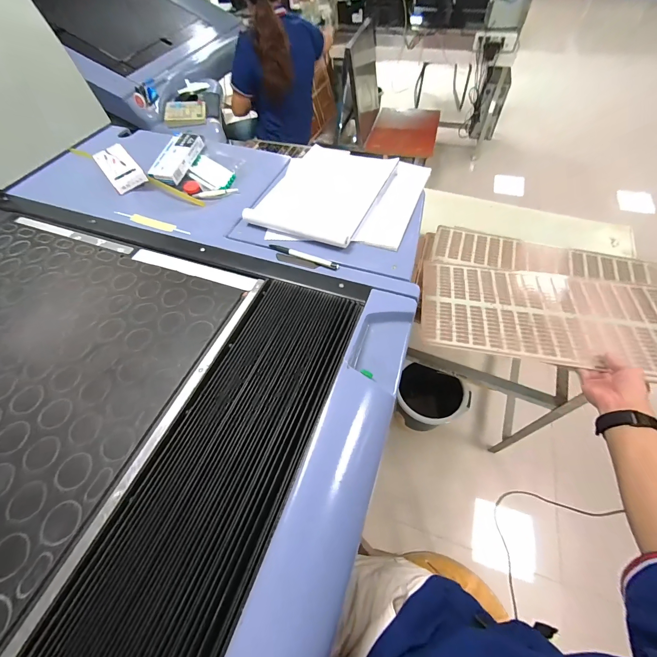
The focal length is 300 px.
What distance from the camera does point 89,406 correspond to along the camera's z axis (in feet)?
1.350

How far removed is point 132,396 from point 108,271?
10.46 inches

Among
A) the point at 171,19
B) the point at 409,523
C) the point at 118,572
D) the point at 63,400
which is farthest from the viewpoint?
the point at 171,19

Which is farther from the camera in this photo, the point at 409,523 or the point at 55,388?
the point at 409,523

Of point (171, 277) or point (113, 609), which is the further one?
point (171, 277)

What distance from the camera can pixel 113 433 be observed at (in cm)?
39.0

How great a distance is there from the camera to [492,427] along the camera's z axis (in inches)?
47.30

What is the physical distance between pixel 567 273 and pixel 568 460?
817 millimetres

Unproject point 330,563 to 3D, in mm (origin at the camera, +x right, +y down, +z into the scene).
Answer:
(2, 264, 338)

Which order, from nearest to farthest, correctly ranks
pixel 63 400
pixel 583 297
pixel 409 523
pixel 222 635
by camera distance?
1. pixel 222 635
2. pixel 63 400
3. pixel 583 297
4. pixel 409 523

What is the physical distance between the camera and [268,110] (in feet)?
4.509

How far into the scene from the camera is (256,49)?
1157mm

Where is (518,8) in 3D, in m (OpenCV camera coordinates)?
(1.019, -1.719, 1.618)

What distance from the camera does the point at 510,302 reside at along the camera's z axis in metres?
0.640

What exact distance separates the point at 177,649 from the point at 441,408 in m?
1.134

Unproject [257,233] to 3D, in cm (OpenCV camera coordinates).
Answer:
(-13.6, -18.3, 58.2)

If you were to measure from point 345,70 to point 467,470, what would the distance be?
2.106 m

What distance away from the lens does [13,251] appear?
0.595 m

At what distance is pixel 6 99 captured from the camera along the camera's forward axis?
0.694 m

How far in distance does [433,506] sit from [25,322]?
1.293 meters

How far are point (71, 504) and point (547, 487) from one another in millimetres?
1415

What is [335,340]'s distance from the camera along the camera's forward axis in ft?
1.472
